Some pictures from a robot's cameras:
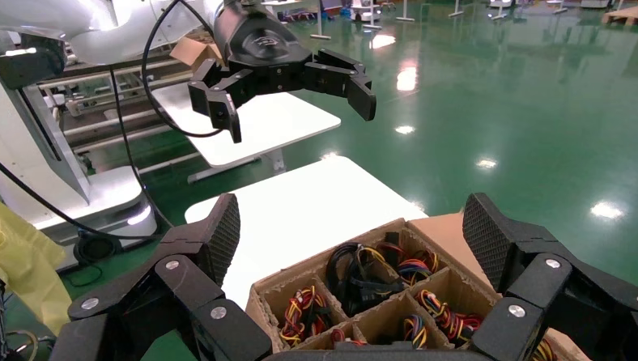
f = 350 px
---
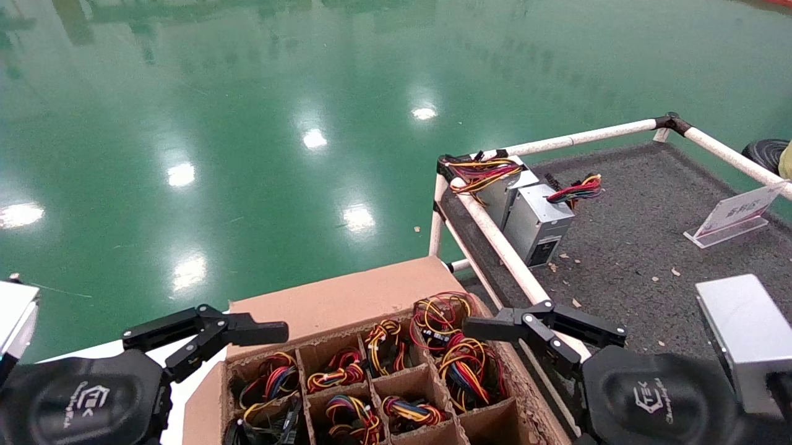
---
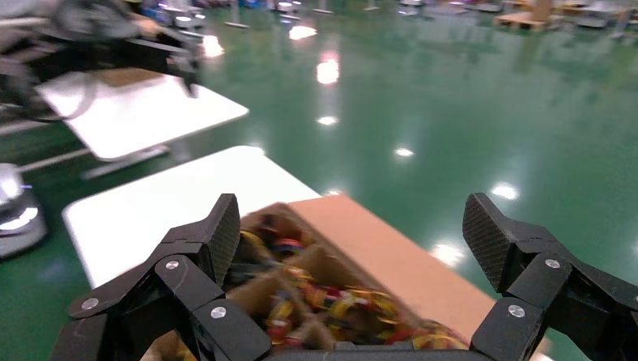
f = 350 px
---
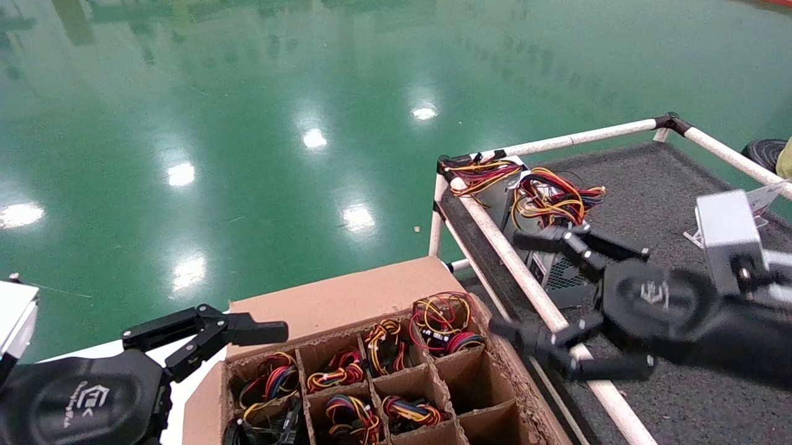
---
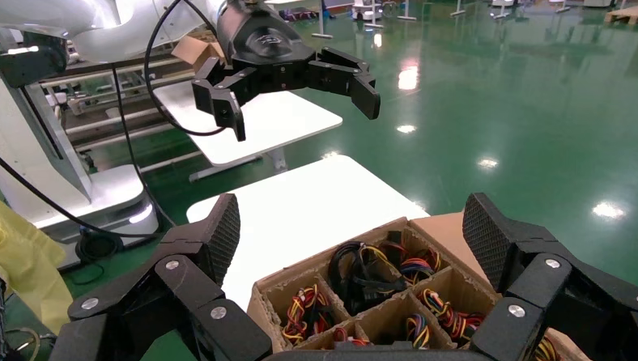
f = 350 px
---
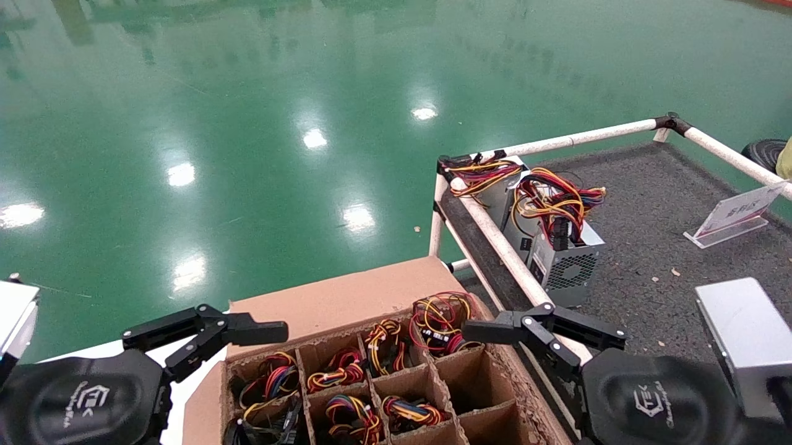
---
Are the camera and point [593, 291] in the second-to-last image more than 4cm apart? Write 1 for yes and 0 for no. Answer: 1
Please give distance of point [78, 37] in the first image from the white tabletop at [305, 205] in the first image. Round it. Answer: Approximately 67cm.
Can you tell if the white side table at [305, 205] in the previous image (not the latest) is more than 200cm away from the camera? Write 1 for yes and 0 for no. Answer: 0
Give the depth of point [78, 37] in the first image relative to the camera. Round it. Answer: Close to 51cm.
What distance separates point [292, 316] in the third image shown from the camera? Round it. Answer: It's about 42cm away.
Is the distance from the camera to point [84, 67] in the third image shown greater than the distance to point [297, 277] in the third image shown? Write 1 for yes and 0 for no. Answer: 0
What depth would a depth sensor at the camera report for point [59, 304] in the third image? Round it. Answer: Its depth is about 146cm.
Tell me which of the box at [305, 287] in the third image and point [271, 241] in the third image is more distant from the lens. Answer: Point [271, 241] in the third image is farther.
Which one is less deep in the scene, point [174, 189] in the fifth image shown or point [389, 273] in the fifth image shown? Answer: Looks like point [389, 273] in the fifth image shown.
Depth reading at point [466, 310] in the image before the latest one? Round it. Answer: The camera is 45cm from point [466, 310] in the image before the latest one.
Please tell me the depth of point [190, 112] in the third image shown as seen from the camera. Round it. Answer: Roughly 158cm from the viewpoint.
